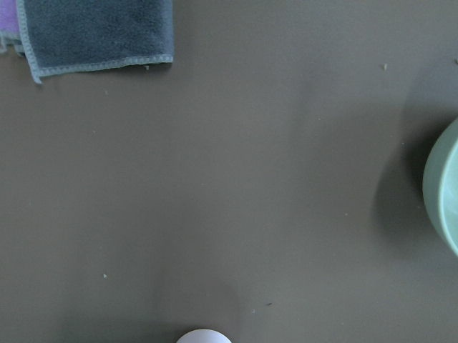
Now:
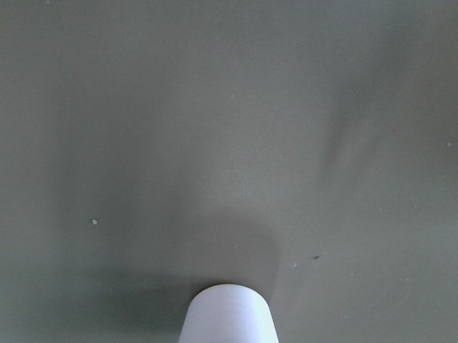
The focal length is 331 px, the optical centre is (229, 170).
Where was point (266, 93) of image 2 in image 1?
[224, 183]
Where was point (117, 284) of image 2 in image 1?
[116, 330]
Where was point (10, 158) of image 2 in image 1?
[53, 227]
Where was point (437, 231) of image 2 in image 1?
[355, 281]
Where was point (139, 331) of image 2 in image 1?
out of view
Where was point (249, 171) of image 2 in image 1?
[216, 235]
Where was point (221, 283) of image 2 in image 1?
[198, 328]
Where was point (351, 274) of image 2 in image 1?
[298, 319]
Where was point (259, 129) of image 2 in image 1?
[221, 206]
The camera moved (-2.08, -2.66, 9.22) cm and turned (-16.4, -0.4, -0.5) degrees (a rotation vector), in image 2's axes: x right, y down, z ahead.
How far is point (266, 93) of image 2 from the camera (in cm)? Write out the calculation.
Match in image 1: (224, 183)
Lens distortion: small
Without the rotation = (224, 183) rotated by (16.4, 0.4, 0.5) degrees = (227, 87)
Disparity in x = 227 - 266 = -39 px
Pixels from centre = 227 - 229 = -2 px
Depth = (focal length * move right - pixels from centre * move ahead) / disparity = (331 * (-2.08) - (-2) * 9.22) / (-39) = (-688.48 - (-18.44)) / (-39) = -670.04 / (-39) = 17.2 cm
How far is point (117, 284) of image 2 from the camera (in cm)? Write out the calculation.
Match in image 1: (116, 330)
Lens distortion: small
Without the rotation = (116, 330) rotated by (16.4, 0.4, 0.5) degrees = (127, 224)
Disparity in y = 224 - 284 = -60 px
Pixels from centre = 224 - 170 = 54 px
Depth = (focal length * move down - pixels from centre * move ahead) / disparity = (331 * (-2.66) - 54 * 9.22) / (-60) = (-880.46 - 497.88) / (-60) = -1378.34 / (-60) = 23.0 cm
